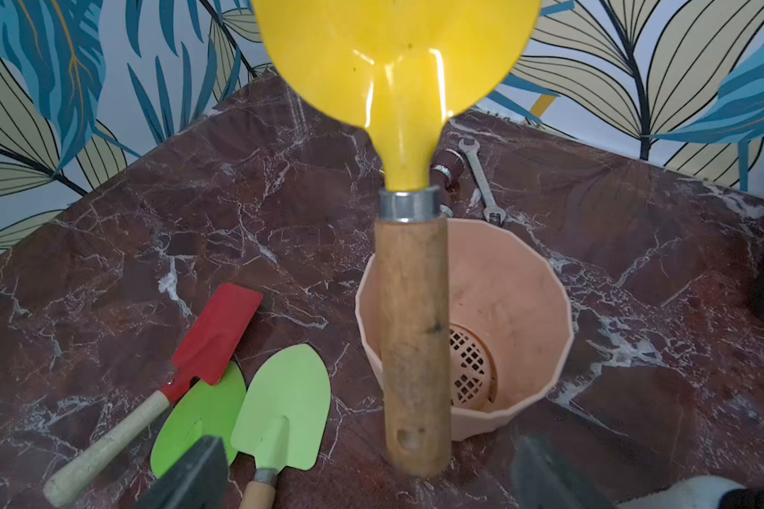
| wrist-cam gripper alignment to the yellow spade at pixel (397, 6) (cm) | right by 0.7, up by 9.6 |
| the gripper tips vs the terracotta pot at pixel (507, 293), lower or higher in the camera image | lower |
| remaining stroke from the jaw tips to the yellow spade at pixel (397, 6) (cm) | 4.8 |
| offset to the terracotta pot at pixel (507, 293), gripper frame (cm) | right by 11.2, down by 8.2, forward by 19.3 |
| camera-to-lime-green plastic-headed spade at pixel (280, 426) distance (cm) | 31.7 |
